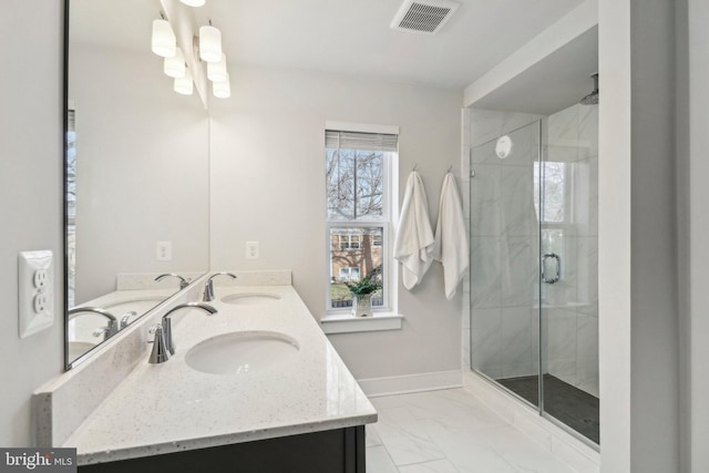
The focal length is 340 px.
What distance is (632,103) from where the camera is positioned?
3.71ft

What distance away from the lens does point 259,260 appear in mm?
2316

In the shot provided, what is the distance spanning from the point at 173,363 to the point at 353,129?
199 cm

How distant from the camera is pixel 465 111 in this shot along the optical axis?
2.70 metres

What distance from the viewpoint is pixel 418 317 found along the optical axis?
2.61 meters

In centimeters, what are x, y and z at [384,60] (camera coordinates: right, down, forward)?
(20, -118, 225)

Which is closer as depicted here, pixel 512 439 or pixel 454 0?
pixel 454 0

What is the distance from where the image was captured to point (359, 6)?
1.73m

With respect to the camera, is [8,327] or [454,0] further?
[454,0]

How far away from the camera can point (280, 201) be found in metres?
2.35

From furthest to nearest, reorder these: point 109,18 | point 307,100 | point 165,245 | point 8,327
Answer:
point 307,100, point 165,245, point 109,18, point 8,327

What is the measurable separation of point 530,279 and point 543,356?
0.52m

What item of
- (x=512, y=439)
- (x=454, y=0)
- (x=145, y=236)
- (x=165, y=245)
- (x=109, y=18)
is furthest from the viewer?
(x=512, y=439)

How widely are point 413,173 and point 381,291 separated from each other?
3.14 ft

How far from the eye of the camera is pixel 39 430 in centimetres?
55

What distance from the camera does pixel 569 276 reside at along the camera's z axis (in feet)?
8.15

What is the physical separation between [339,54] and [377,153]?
29.6 inches

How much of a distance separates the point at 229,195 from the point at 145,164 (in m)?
1.10

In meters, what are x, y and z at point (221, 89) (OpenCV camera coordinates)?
(-0.77, -0.85, 1.95)

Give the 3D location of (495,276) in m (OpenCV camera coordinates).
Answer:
(1.10, 0.31, 2.62)

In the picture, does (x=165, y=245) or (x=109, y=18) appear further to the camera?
(x=165, y=245)

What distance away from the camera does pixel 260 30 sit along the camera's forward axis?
1.92 m

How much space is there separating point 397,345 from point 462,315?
1.94 feet
